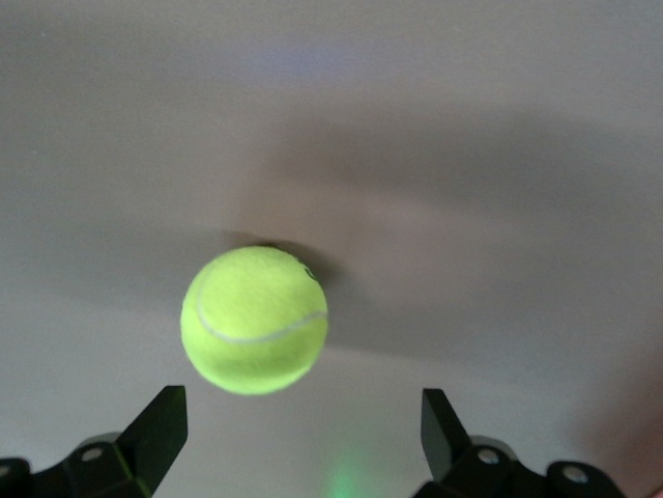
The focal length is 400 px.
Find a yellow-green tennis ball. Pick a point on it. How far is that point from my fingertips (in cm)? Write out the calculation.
Where the fingertips would meet: at (307, 396), depth: about 16.4 cm
Yellow-green tennis ball: at (255, 320), depth: about 14.9 cm
Forward = object depth - fingertip depth = 14.9 - 16.4 = -1.5 cm
Right of the fingertips: about -1.8 cm
Down from the fingertips: about -3.4 cm
Straight-line distance = sqrt(forward^2 + right^2 + down^2) = sqrt((-1.5)^2 + (-1.8)^2 + (-3.4)^2) = 4.1 cm
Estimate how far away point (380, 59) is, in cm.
14.5
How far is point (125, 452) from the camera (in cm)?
11.2
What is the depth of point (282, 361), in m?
0.153
